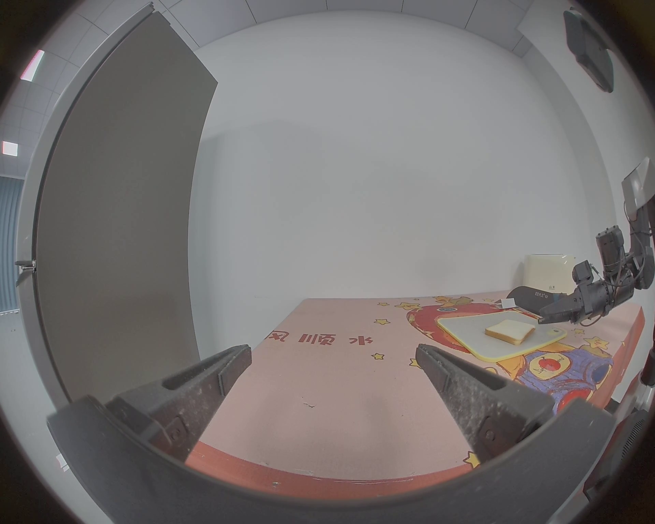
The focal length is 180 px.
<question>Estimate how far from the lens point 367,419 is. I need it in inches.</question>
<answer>5.2 in from the camera.</answer>
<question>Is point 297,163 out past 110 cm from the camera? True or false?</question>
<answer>False.</answer>
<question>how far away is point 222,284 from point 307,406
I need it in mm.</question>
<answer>Roughly 635 mm in a straight line.</answer>
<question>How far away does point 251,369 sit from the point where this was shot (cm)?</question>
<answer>Around 20.4 cm.</answer>
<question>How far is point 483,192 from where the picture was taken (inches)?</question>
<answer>Estimated at 22.7 in.</answer>
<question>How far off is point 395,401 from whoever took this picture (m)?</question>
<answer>It's about 0.152 m away.</answer>
